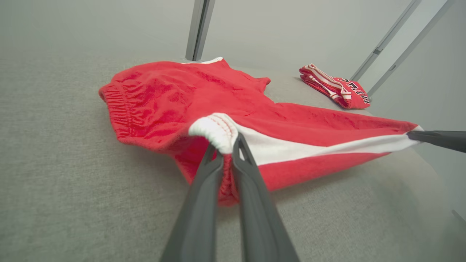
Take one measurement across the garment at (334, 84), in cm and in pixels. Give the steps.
Actual size ≈ 22.9 cm
Endpoints: (305, 65), (368, 106)
Size in pixels = √((368 - 305)² + (106 - 65)²) = 75 px
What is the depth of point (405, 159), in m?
0.380
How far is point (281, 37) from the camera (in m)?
0.778
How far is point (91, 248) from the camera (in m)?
0.118
